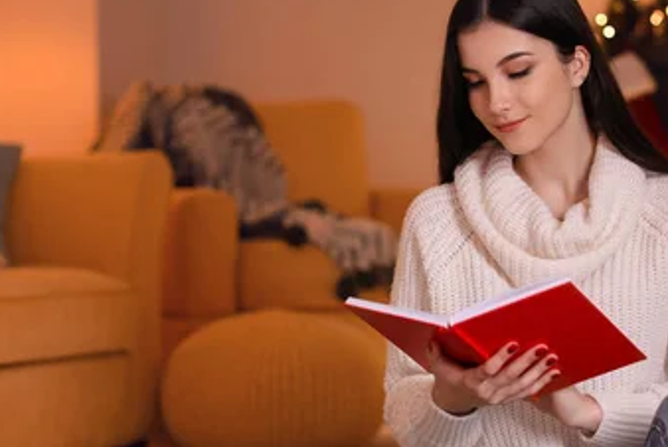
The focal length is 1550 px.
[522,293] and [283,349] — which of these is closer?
[522,293]

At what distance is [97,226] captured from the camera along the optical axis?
3509 mm

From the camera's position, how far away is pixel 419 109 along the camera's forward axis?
5.16 metres

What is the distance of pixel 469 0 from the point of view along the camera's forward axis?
1.67 m

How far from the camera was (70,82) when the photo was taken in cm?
484

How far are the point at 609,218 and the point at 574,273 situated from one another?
0.07 m

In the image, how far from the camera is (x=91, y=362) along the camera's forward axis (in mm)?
3317

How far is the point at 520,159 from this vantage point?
5.91 ft

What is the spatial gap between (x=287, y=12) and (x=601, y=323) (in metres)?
4.09

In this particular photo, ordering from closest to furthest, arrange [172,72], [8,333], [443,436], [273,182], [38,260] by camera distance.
1. [443,436]
2. [8,333]
3. [38,260]
4. [273,182]
5. [172,72]

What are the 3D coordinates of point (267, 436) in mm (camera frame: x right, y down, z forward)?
(-140, 449, 3295)

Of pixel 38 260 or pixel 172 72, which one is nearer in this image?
pixel 38 260

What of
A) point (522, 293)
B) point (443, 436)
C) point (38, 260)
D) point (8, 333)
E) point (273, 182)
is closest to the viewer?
point (522, 293)

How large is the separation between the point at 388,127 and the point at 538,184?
136 inches

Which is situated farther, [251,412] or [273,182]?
[273,182]

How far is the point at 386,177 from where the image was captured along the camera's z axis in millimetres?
5231

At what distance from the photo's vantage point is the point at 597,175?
1.69 meters

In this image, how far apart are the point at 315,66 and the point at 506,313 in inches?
159

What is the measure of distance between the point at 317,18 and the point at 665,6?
1324 millimetres

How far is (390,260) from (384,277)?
0.09m

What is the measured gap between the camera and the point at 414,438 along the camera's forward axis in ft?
5.42

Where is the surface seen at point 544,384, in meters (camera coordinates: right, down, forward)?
(0.20, 0.15, 1.44)

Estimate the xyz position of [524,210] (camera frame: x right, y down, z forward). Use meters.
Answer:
(0.21, -0.01, 1.71)
